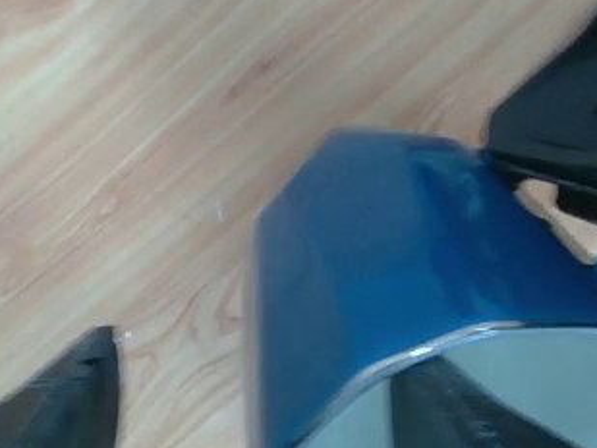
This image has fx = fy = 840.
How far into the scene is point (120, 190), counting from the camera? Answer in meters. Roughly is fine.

About 0.35 meters

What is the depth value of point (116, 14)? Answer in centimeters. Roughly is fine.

About 36 centimeters

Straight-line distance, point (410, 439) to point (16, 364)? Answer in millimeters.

About 265 millimeters

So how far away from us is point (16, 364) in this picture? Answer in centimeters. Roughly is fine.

About 35 centimeters

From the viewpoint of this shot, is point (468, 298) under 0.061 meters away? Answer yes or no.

No

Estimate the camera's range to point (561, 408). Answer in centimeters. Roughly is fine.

About 16 centimeters

